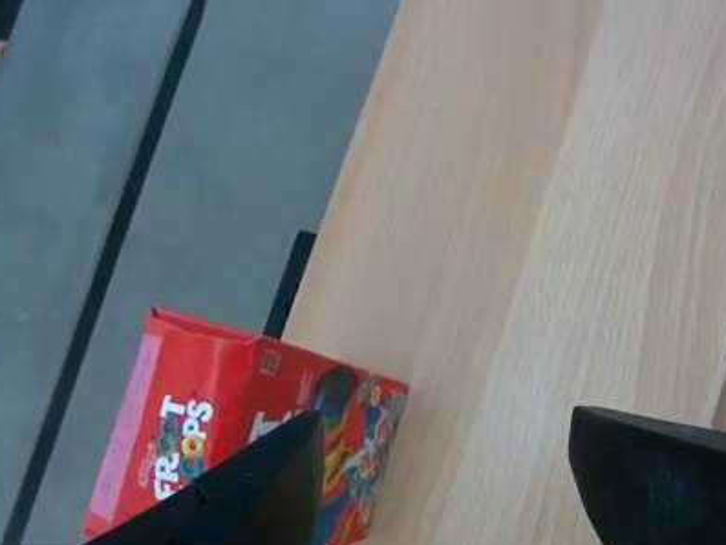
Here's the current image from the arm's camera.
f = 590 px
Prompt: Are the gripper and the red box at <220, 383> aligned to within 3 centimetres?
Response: No

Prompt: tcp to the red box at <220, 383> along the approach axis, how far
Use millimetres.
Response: Roughly 53 millimetres

